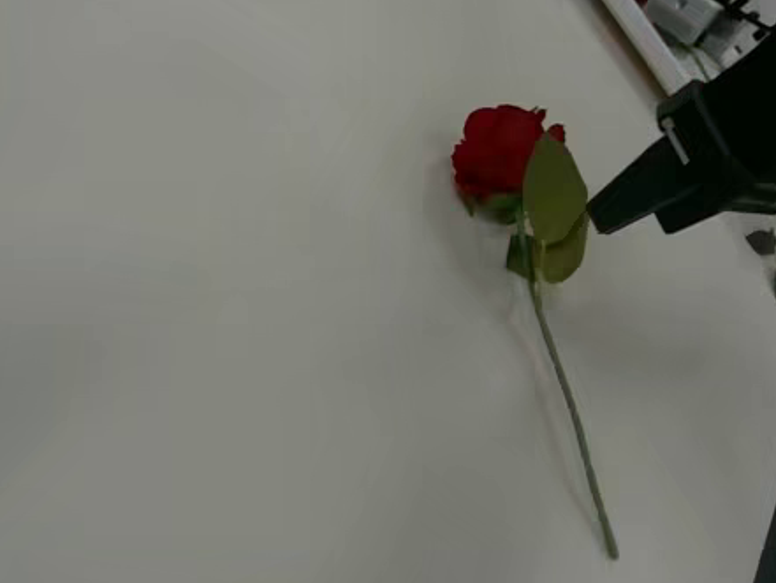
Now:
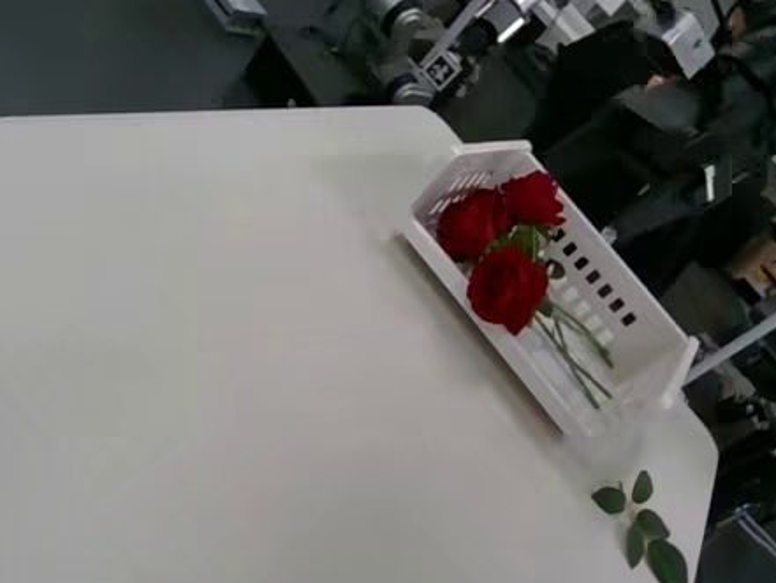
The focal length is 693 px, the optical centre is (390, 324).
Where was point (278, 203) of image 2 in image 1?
out of view
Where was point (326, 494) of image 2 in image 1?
hidden
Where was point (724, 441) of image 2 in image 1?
out of view
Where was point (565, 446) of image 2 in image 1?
hidden
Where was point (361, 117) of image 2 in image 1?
out of view
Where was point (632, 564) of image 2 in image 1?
out of view
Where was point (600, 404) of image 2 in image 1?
hidden
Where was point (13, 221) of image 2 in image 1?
out of view
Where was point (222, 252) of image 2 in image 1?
out of view
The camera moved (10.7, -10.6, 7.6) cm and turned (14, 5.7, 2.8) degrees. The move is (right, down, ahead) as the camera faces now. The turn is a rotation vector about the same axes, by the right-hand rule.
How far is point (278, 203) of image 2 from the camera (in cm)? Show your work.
Same point in image 1: out of view, so can't triangulate
Depth by eye ≈ 70.3 cm
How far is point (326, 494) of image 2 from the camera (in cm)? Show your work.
Same point in image 1: hidden, so can't triangulate
Depth by eye ≈ 51.2 cm
